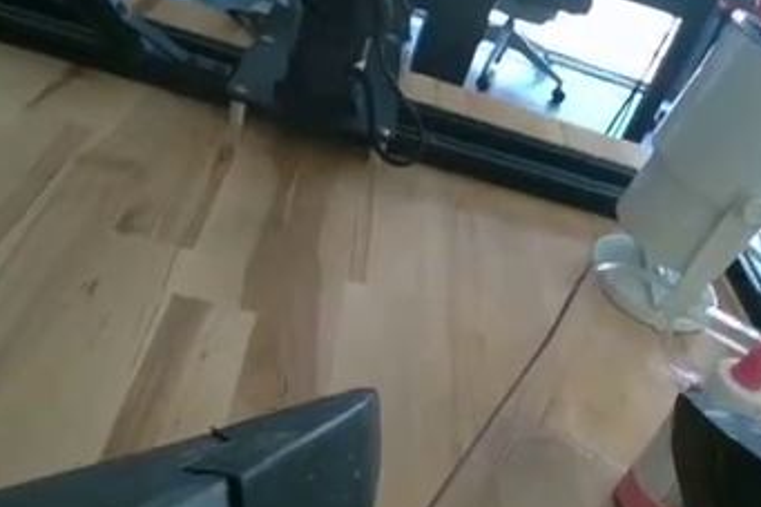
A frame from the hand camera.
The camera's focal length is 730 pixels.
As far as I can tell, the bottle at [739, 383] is 12.6 inches from the camera.
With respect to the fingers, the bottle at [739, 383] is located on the right.
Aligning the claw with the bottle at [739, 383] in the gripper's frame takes 4.3 inches right and 3.6 inches down.
